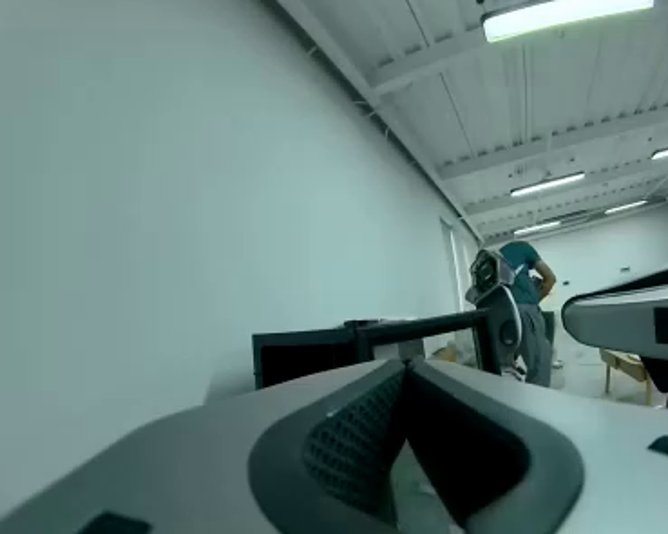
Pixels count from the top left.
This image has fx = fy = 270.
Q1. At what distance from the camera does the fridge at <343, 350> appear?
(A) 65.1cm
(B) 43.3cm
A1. A

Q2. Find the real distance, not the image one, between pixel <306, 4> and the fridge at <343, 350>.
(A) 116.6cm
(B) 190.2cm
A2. B

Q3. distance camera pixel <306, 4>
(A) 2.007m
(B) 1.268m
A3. B

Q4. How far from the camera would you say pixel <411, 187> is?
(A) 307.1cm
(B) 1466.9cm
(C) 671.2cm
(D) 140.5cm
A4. A

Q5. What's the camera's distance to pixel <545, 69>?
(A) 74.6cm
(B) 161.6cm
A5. B

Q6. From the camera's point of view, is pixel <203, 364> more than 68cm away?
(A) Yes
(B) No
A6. A

